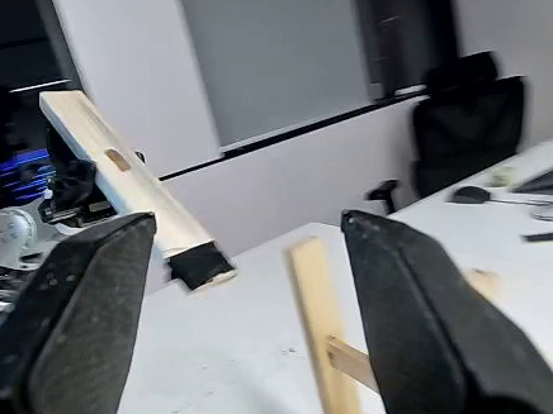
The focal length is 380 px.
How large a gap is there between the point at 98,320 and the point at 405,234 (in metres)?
0.060

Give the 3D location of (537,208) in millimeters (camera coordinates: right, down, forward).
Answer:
(528, 2, 802)

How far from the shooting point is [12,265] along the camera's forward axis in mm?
358

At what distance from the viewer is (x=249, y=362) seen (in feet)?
1.921

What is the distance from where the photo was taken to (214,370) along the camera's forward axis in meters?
0.593

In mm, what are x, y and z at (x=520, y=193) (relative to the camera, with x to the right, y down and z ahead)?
(552, -32, 893)

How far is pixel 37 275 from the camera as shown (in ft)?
0.213

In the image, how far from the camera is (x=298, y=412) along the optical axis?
1.543 feet

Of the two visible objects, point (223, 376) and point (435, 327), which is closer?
point (435, 327)

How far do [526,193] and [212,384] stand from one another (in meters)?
0.783

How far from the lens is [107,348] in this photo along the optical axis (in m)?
0.071

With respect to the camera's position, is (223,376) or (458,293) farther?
(223,376)

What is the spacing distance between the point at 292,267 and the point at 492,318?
0.901 ft

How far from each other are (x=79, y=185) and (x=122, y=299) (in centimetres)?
25.1

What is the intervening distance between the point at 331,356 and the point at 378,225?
11.28 inches

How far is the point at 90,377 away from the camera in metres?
0.065

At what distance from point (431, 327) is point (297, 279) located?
275 mm

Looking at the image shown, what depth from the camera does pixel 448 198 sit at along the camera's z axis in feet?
3.209

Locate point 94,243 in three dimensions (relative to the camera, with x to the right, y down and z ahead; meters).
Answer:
(-0.034, 0.007, 0.071)

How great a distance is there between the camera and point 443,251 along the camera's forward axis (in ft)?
0.239
